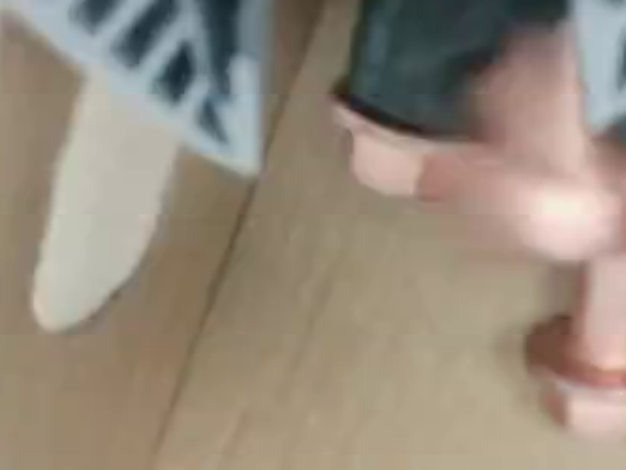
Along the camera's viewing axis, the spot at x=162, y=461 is 16 centimetres out.
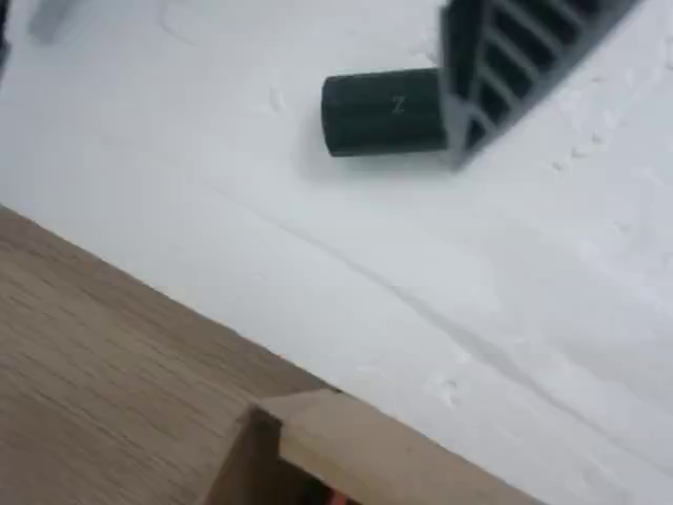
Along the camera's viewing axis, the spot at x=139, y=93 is 22 centimetres out.
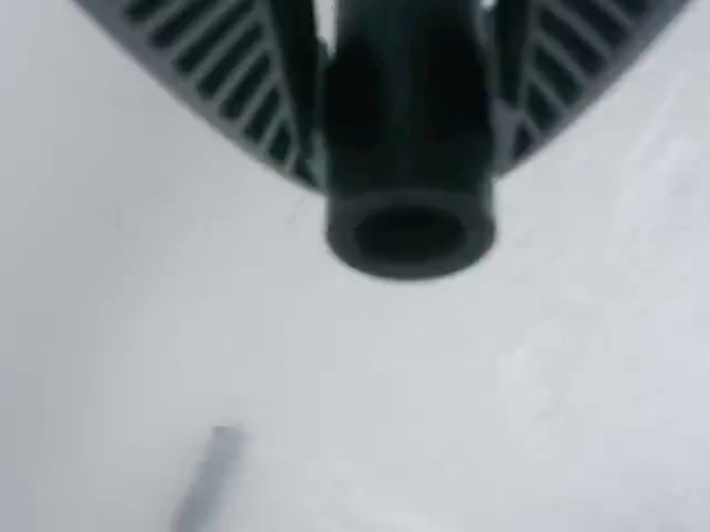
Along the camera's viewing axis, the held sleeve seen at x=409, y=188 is 6 centimetres out.
